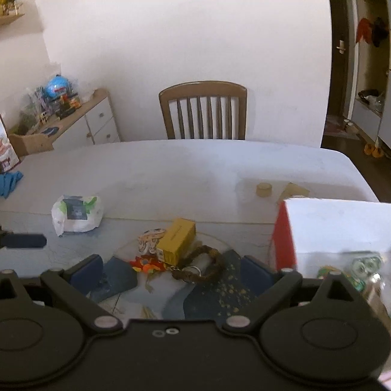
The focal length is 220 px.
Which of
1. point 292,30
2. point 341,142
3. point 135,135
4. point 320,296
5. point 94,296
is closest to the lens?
point 320,296

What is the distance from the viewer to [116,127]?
1316 mm

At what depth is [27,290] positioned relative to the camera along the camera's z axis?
6.2cm

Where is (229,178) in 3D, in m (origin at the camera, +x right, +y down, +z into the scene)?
(0.073, -0.038, 0.477)

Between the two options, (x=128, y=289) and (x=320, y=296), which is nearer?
(x=320, y=296)

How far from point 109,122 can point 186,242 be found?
111.5 centimetres

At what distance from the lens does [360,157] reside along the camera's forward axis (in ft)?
6.130

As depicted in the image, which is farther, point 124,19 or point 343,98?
point 343,98

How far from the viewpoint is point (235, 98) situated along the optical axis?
1.108 meters

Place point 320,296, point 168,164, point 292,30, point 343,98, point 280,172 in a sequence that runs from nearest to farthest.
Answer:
1. point 320,296
2. point 280,172
3. point 168,164
4. point 292,30
5. point 343,98

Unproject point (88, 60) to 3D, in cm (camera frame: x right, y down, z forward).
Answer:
(-59.5, -80.4, 102.3)

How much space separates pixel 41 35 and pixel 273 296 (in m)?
1.593

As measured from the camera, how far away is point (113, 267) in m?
0.326

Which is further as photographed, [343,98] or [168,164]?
[343,98]

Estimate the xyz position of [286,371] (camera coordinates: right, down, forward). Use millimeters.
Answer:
(21, 38, 35)

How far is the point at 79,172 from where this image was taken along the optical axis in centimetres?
55.3

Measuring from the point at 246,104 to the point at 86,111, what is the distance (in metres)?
0.851

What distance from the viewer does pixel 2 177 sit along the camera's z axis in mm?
517

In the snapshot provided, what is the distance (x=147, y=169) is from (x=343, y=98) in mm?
3041

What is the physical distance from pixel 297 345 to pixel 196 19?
1248 mm

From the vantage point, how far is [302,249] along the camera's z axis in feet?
1.017

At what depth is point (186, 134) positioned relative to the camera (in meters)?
1.271

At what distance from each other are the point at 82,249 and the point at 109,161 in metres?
0.291
